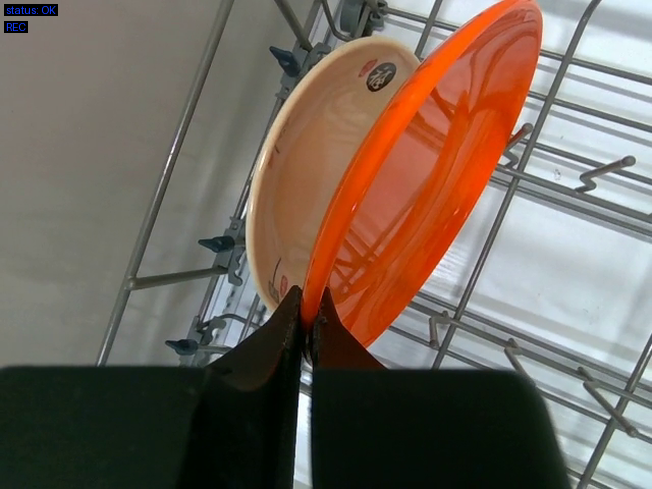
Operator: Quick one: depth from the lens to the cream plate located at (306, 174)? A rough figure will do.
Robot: 8 inches
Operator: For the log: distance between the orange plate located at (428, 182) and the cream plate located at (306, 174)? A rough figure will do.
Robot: 2 inches
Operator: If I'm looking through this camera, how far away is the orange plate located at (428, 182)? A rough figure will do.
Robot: 8 inches
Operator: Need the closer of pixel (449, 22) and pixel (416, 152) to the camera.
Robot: pixel (416, 152)
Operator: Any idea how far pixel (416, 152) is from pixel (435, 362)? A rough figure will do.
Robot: 7 inches
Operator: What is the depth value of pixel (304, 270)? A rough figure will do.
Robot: 8 inches
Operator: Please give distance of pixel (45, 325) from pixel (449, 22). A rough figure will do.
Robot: 13 inches
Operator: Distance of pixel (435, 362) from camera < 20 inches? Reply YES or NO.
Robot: YES
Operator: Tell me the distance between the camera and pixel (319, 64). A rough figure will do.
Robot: 6 inches
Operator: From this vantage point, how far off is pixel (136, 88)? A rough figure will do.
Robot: 9 inches
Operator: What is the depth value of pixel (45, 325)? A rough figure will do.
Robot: 9 inches
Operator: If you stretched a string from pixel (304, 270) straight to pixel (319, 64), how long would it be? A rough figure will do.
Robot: 4 inches
